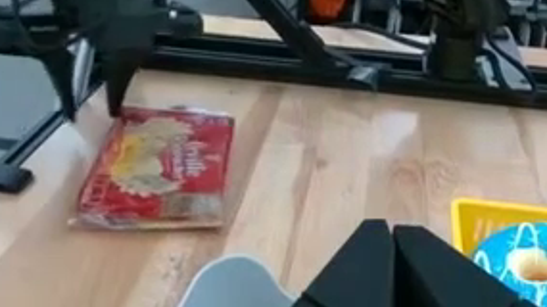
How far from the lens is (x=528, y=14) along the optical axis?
2.060 meters

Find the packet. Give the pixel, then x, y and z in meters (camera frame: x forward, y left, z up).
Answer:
(156, 164), at (0.484, 0.088, -0.008)

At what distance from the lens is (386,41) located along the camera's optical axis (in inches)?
28.89

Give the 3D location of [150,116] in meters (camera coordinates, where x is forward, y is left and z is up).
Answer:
(0.551, 0.106, 0.033)

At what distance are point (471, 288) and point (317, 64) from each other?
1.854 feet

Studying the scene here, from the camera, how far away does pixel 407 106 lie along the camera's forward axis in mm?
607

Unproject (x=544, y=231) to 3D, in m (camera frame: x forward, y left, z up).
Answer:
(0.346, -0.156, -0.045)

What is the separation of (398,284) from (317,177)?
0.412 m

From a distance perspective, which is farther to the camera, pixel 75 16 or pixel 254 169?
pixel 254 169

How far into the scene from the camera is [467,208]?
1.224 feet

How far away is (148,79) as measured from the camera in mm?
646

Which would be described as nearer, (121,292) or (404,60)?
(121,292)

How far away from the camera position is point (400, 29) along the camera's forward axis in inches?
84.90

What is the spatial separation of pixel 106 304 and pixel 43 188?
0.138 meters

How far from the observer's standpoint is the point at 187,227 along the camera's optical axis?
43.7cm

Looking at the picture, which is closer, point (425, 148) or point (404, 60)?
point (425, 148)

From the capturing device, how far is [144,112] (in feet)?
1.830

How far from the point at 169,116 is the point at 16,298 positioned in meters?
0.217
